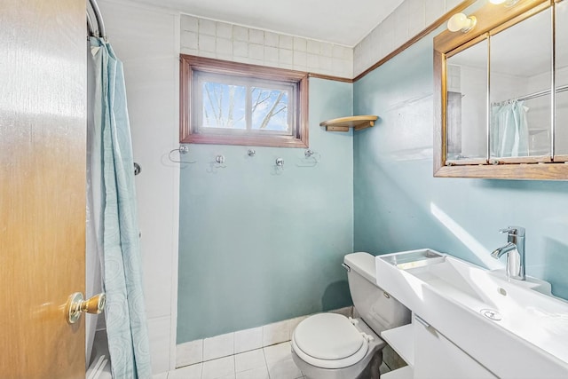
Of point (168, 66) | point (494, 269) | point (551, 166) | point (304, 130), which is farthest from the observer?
point (304, 130)

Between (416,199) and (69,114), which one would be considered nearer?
(69,114)

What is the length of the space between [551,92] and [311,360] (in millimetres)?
1449

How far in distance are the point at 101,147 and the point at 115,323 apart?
83 centimetres

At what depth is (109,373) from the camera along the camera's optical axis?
3.68 feet

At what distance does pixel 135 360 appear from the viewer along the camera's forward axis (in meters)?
1.21

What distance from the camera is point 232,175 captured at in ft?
5.64

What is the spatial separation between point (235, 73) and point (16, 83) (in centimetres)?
151

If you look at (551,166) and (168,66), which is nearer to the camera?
(551,166)

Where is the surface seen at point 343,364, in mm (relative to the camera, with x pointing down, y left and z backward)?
(864, -292, -1190)

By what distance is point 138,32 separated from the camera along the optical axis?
1515 mm

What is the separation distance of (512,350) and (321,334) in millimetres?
950

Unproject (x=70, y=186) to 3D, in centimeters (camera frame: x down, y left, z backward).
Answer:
(-1, 53, -59)

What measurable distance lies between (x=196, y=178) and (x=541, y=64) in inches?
68.2

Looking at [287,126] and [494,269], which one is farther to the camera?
[287,126]

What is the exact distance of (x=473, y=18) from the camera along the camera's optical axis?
958mm

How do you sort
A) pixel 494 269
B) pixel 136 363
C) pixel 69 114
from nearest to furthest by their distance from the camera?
pixel 69 114, pixel 494 269, pixel 136 363

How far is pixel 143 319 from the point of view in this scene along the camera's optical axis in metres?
1.22

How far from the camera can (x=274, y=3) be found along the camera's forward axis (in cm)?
149

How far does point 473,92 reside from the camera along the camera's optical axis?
1.04m

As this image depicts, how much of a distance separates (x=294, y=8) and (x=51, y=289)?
1791mm

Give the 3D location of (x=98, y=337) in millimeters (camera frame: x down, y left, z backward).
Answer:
(761, 955, -1237)

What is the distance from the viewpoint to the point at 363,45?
73.0 inches
